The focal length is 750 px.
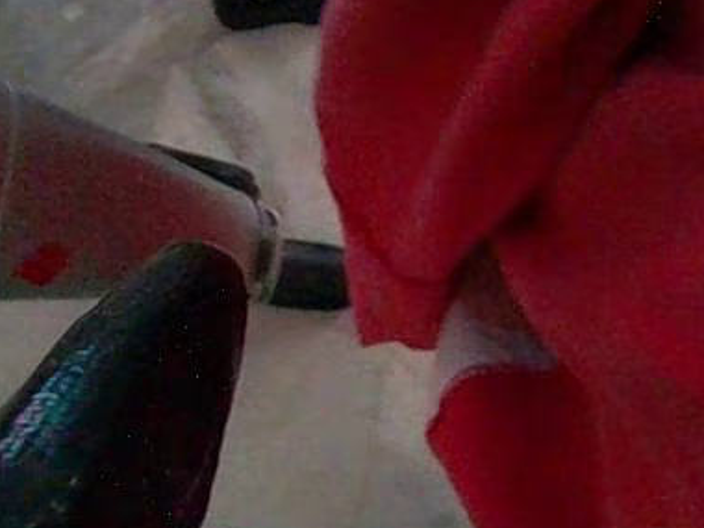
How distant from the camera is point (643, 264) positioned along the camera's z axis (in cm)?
6.8

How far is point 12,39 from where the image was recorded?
757 millimetres

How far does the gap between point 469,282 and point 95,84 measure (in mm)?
709

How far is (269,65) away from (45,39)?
8.82 inches

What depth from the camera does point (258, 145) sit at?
2.320ft

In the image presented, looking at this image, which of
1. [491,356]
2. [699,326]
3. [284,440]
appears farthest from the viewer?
[284,440]

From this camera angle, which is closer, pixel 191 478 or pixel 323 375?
pixel 191 478

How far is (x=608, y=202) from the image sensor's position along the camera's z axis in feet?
0.234

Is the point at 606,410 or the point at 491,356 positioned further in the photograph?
the point at 491,356

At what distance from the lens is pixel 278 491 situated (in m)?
0.644

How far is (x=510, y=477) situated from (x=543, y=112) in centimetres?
4.7

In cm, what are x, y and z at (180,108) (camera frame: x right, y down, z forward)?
(-16.2, -14.9, 72.4)

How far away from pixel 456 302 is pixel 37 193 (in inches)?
7.48

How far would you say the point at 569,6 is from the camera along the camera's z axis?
0.066 meters

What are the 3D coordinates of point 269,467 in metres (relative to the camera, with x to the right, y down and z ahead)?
(-0.068, 0.170, 0.648)

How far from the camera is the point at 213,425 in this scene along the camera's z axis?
92 millimetres

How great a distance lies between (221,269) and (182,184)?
24.3cm

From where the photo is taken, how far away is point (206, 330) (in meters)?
0.088

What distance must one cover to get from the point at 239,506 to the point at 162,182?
16.10 inches

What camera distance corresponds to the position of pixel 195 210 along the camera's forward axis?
0.339 metres

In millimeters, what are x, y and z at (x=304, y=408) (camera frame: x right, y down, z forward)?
(-39, 122, 650)

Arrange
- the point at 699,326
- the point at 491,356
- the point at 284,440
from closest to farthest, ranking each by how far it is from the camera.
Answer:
the point at 699,326 < the point at 491,356 < the point at 284,440
